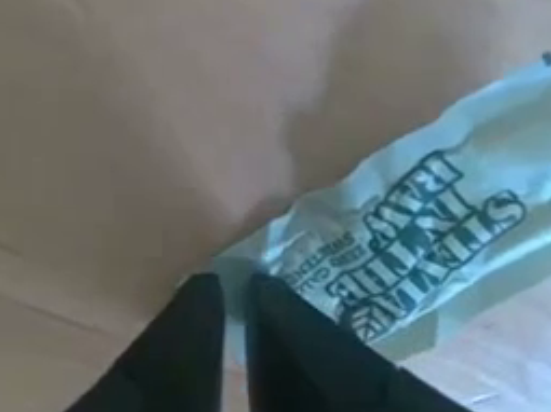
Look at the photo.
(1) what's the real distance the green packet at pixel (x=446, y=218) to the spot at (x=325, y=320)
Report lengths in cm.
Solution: approx. 2.8 centimetres
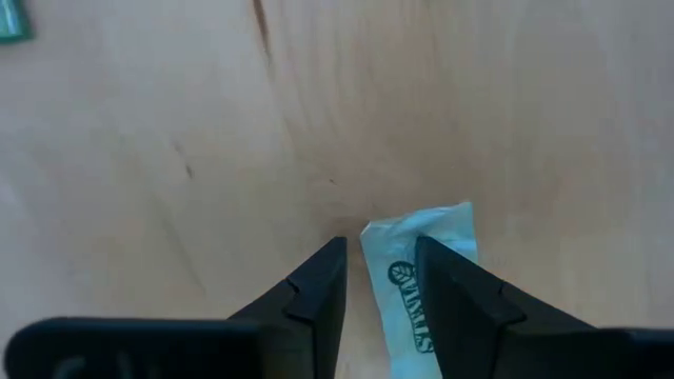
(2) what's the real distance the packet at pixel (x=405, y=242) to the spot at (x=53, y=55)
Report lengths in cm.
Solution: approx. 11.4 centimetres
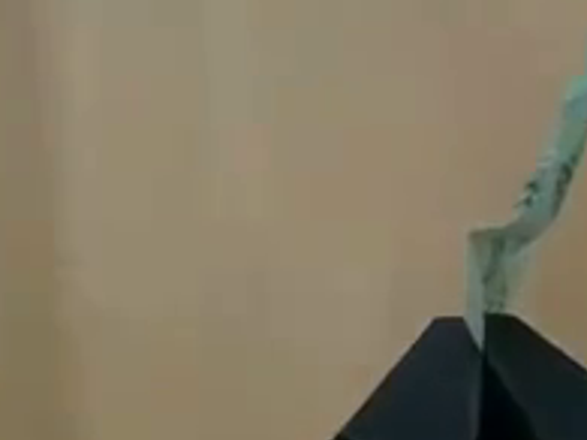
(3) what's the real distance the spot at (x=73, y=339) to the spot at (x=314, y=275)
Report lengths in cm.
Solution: approx. 7.5 centimetres
